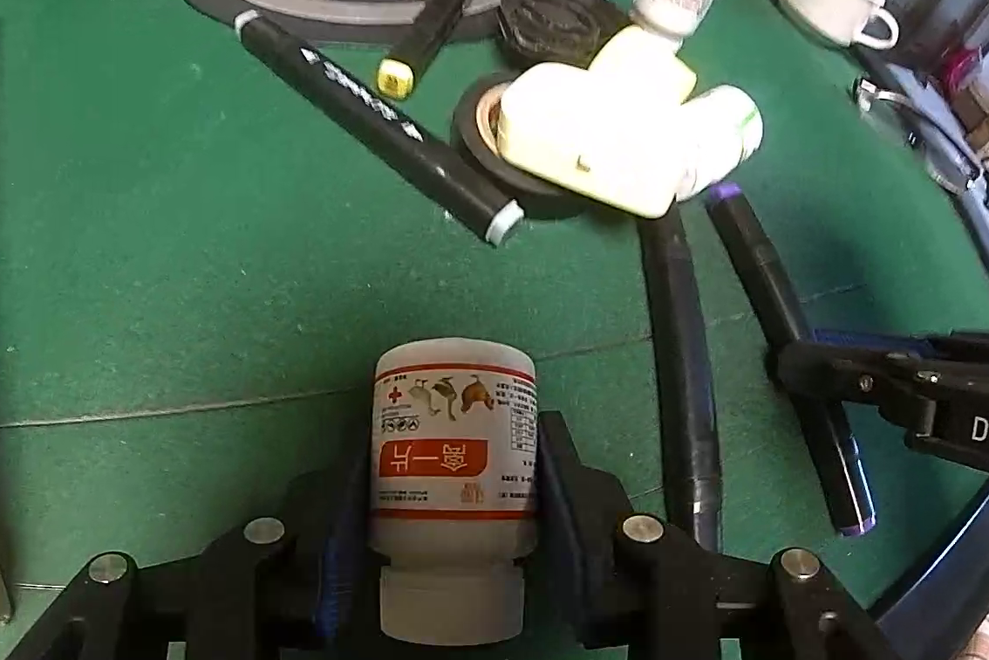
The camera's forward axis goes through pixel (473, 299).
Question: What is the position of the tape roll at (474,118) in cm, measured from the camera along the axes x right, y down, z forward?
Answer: (0.8, -6.0, 18.1)

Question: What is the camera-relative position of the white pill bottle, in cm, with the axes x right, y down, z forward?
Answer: (0.1, 2.0, 9.6)

